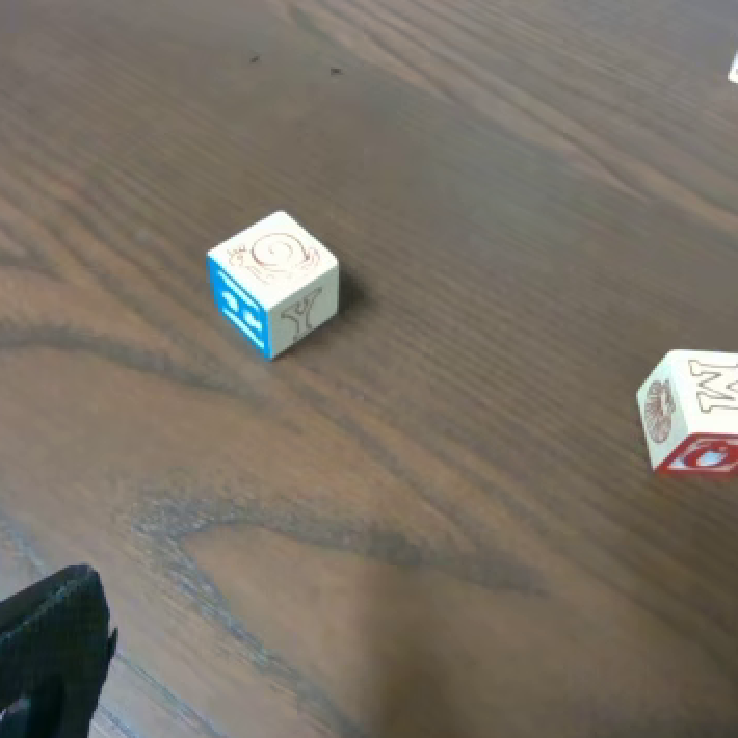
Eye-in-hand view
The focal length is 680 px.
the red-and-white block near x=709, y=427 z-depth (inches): 7.9
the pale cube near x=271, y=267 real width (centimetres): 4.0
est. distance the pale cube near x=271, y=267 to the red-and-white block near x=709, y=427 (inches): 5.6
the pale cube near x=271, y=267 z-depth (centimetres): 21.0
